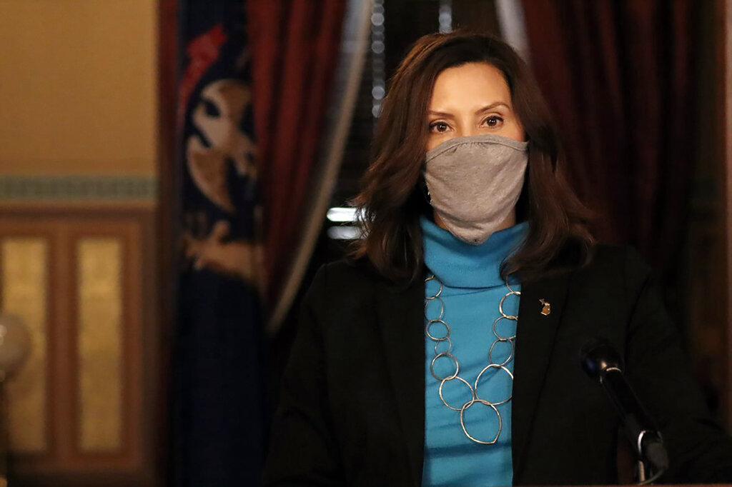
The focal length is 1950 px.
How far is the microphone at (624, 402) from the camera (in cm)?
222.5
